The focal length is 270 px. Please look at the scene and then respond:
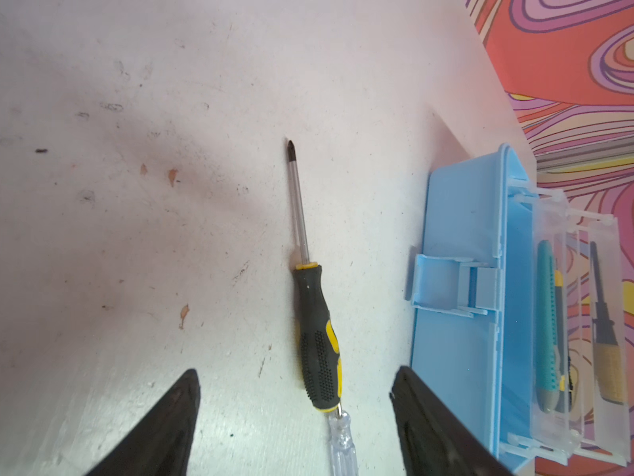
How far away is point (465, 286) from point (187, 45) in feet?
0.858

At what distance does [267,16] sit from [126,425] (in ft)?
0.730

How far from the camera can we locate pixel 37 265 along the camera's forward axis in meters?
0.091

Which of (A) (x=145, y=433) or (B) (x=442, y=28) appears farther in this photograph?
(B) (x=442, y=28)

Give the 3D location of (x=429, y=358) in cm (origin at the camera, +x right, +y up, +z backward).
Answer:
(10.2, -10.4, -25.7)

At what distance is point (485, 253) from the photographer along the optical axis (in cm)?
24.2

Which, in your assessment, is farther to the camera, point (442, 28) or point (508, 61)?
point (508, 61)

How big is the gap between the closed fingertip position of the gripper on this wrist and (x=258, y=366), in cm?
6.9

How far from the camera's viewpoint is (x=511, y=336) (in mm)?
302

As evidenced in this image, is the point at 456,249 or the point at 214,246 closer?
the point at 214,246

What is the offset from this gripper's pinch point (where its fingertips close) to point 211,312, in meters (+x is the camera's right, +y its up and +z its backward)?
(-0.047, 0.013, -0.042)

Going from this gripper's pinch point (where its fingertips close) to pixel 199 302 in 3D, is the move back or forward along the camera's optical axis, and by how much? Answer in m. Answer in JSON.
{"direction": "forward", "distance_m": 0.037}

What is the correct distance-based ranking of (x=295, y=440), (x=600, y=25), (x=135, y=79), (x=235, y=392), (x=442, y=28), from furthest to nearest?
(x=600, y=25) → (x=442, y=28) → (x=295, y=440) → (x=235, y=392) → (x=135, y=79)

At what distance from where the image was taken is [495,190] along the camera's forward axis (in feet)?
0.828

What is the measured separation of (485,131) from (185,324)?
520mm

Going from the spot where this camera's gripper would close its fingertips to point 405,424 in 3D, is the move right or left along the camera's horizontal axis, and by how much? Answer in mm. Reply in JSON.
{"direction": "right", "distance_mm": 37}

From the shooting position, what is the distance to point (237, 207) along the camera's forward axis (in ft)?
0.487

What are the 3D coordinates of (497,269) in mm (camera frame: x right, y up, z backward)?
(146, -24, -231)

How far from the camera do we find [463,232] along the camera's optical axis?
0.262 m

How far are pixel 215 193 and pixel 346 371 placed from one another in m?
0.156

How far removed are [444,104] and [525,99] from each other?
15.99 inches

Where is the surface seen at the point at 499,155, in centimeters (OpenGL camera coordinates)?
(16.6, 7.1, -25.8)

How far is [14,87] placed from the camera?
0.088m

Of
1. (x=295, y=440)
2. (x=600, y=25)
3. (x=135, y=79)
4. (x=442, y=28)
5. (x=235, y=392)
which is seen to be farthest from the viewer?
(x=600, y=25)

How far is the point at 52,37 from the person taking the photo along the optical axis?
9.5 cm

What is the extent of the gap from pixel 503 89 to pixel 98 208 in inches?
29.15

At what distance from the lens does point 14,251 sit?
3.43 inches
